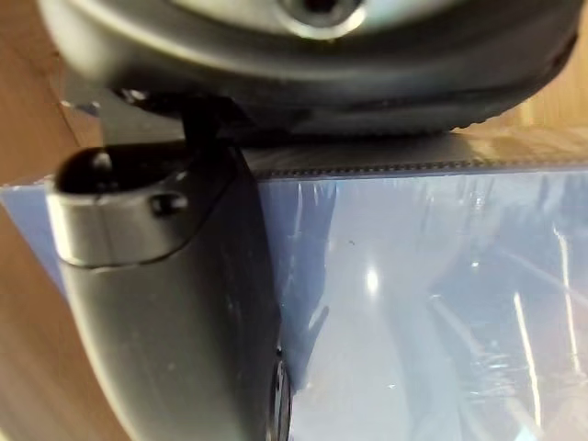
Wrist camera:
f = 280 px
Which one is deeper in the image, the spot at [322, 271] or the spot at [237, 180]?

the spot at [322, 271]

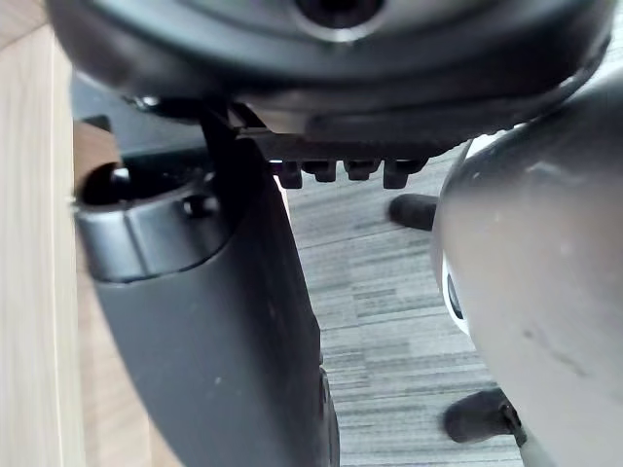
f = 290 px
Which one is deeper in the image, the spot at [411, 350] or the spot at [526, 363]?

the spot at [411, 350]

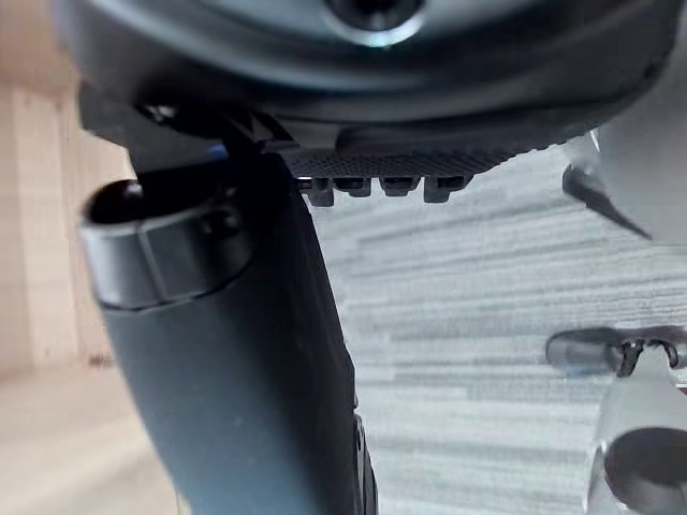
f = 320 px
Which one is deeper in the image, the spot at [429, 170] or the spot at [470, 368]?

the spot at [470, 368]

